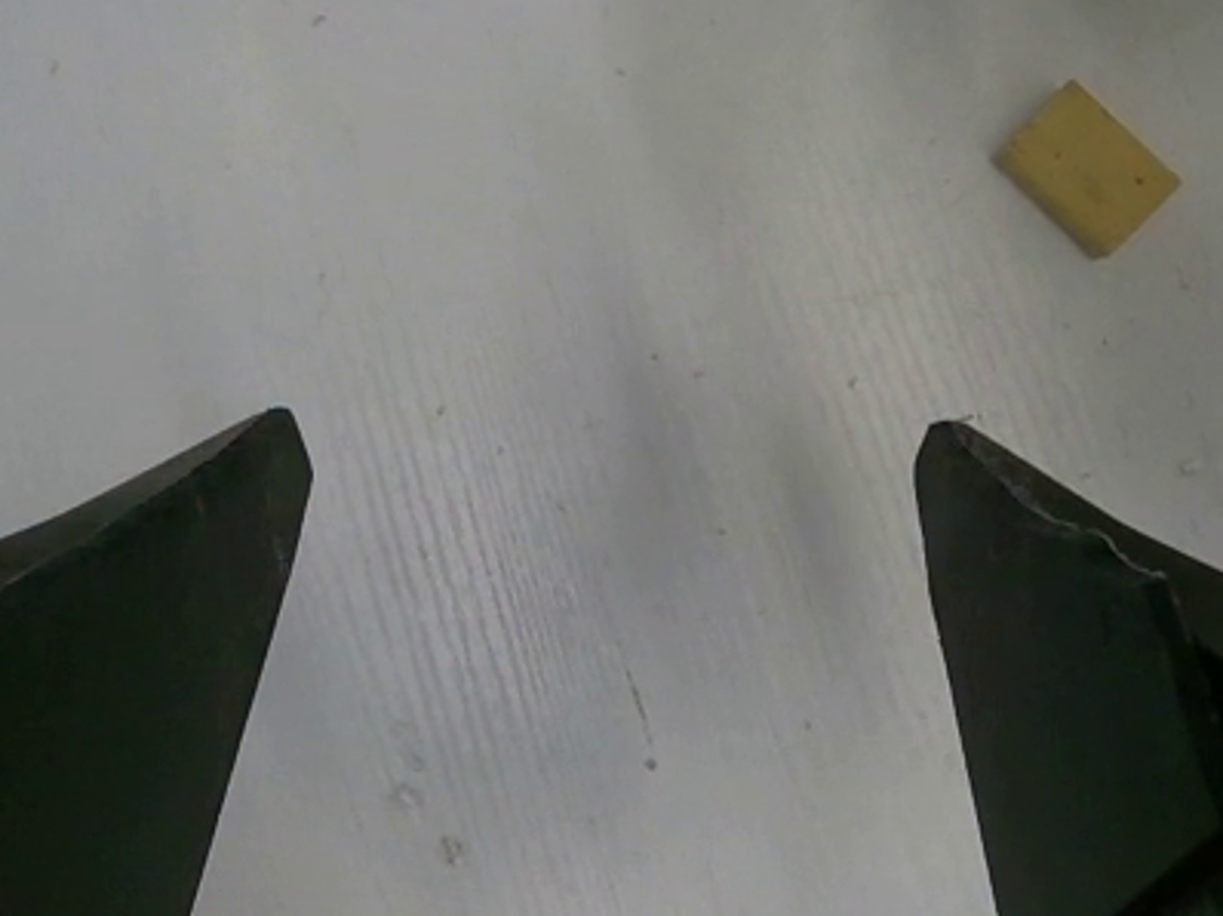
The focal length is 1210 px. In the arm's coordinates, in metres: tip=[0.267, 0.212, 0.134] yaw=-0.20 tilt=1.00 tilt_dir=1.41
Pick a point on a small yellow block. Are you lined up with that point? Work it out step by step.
Small yellow block: pixel (1089, 167)
Spot straight below the gripper: (662, 453)
Gap right in the image ≈ 0.090 m
Gap up in the image ≈ 0.060 m
Image right, in the arm's axes = (cos(yaw), sin(yaw)) = (cos(-0.20), sin(-0.20)) = (0.980, -0.199)
Image up, in the arm's axes = (-sin(yaw), cos(yaw)) = (0.199, 0.980)
Move = gap right · image right + gap up · image up = 0.090 · (0.980, -0.199) + 0.060 · (0.199, 0.980) = (0.100, 0.041) m
Goal = tip + move = (0.267, 0.212) + (0.100, 0.041) = (0.367, 0.253) m
Length of the move = √(0.100² + 0.041²) = 0.108 m
Lined up (within 0.02 m)? 0.108 ≥ 0.02, so no
